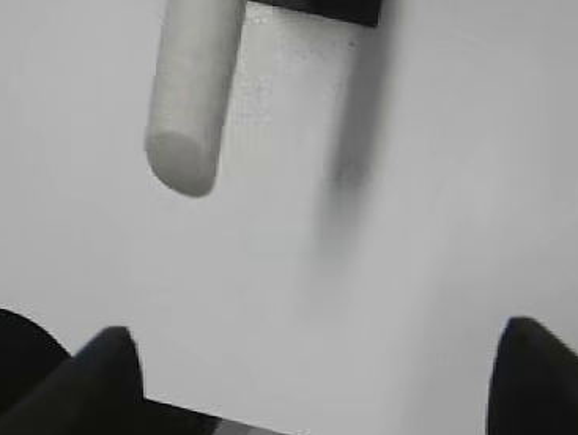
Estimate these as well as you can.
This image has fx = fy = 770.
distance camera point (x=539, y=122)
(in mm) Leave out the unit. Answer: 327
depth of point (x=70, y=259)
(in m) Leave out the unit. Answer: 0.359
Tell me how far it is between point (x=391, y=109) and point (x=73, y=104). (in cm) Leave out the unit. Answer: 14.2
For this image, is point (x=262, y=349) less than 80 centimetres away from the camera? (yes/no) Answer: Yes.
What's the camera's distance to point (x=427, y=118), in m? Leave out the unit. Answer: 0.333
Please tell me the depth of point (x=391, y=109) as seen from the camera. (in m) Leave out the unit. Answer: 0.335
